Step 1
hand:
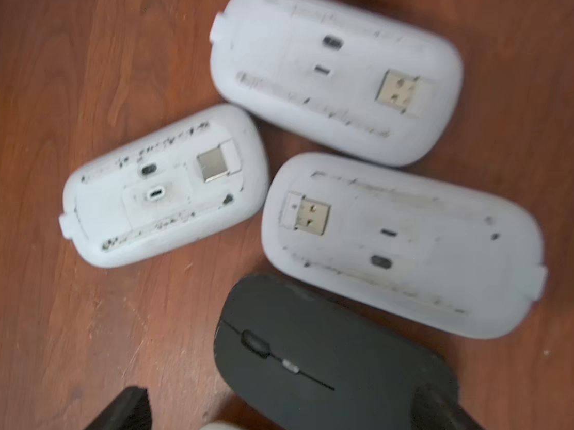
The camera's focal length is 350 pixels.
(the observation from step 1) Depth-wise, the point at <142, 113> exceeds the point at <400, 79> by 2.0 inches.
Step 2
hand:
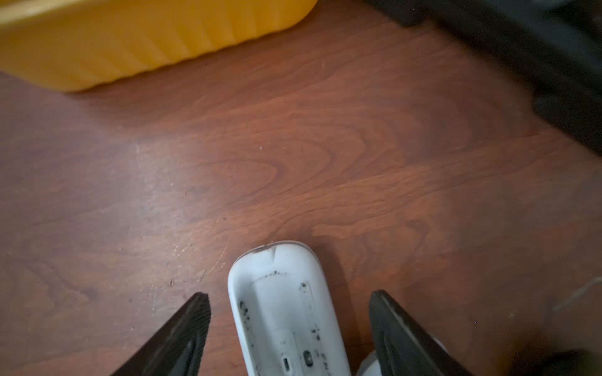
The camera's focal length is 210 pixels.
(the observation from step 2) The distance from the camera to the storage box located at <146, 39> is 4.8 inches.
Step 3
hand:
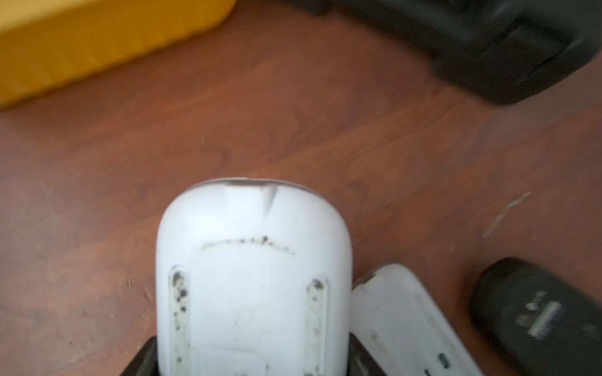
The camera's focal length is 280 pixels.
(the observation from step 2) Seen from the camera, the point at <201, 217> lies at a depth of 5.8 inches.
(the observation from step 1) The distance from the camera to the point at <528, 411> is 6.2 inches.
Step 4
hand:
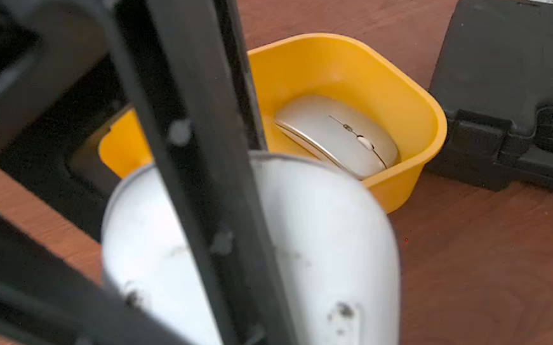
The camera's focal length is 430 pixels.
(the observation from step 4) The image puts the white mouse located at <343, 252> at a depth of 2.8 inches.
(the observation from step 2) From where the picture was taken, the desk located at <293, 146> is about 5.8 inches away.
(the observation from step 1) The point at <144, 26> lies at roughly 7.9 inches from the camera.
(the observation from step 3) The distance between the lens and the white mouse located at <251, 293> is 2.6 inches.
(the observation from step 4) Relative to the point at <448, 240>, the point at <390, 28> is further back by 7.5 inches.
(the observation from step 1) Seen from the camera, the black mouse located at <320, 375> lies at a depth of 6.4 inches.
